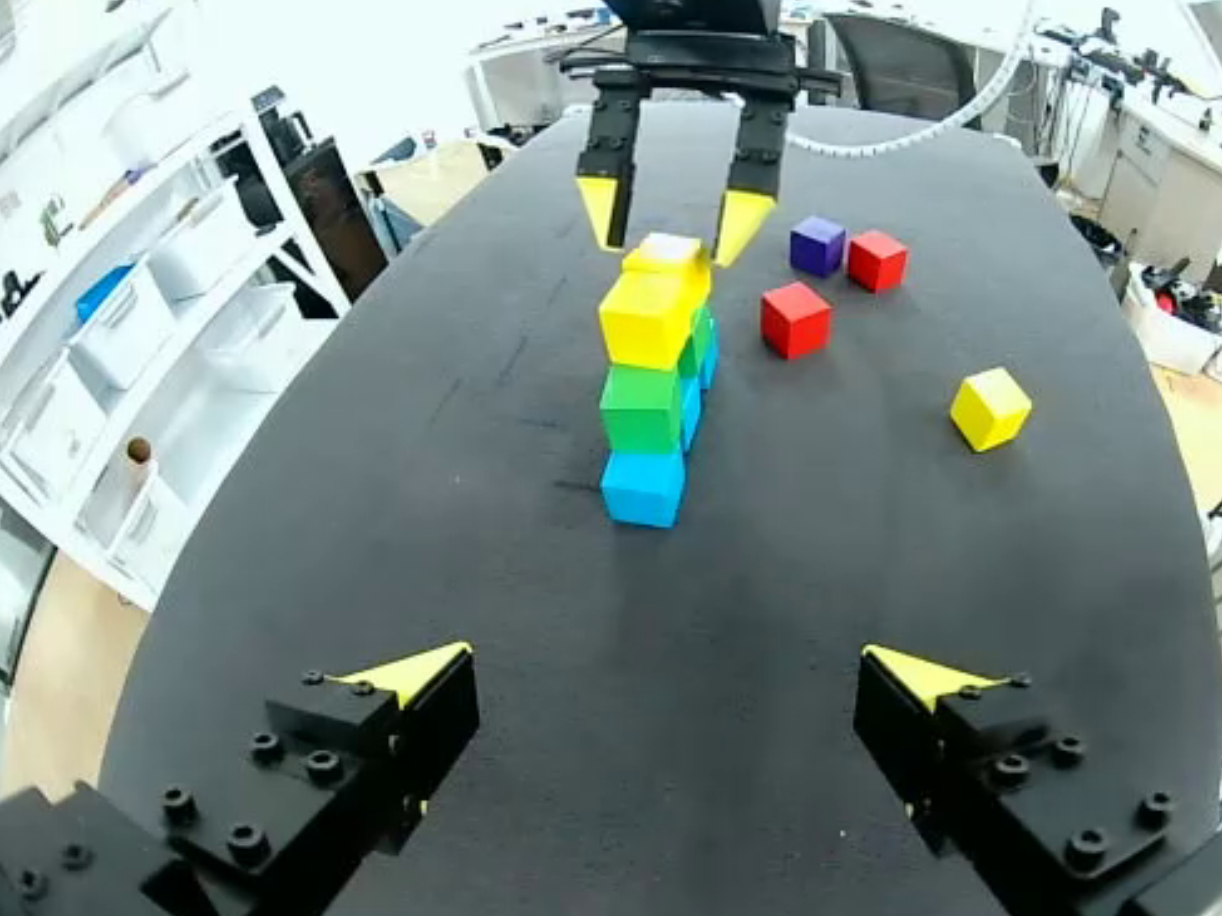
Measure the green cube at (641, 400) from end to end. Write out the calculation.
Actual size ≈ 3.6 cm
Opposite edges: (641, 370), (641, 452)
Apparent size = 452 - 370 = 82 px
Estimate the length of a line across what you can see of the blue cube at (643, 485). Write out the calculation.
Actual size ≈ 3.2 cm
Opposite edges: (643, 455), (643, 523)
Apparent size = 523 - 455 = 68 px
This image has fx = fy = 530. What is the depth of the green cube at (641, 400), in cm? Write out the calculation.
Depth = focal length * actual size / apparent size = 530 * 3.6 / 82 = 23.3 cm
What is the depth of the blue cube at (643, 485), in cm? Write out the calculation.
Depth = focal length * actual size / apparent size = 530 * 3.2 / 68 = 24.9 cm
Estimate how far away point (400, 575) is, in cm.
25.1
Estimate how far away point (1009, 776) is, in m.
0.052
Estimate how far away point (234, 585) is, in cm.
25.6
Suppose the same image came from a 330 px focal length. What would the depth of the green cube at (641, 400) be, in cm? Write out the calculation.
Depth = focal length * actual size / apparent size = 330 * 3.6 / 82 = 14.5 cm
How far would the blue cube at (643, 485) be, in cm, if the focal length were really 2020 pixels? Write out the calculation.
Depth = focal length * actual size / apparent size = 2020 * 3.2 / 68 = 95.1 cm
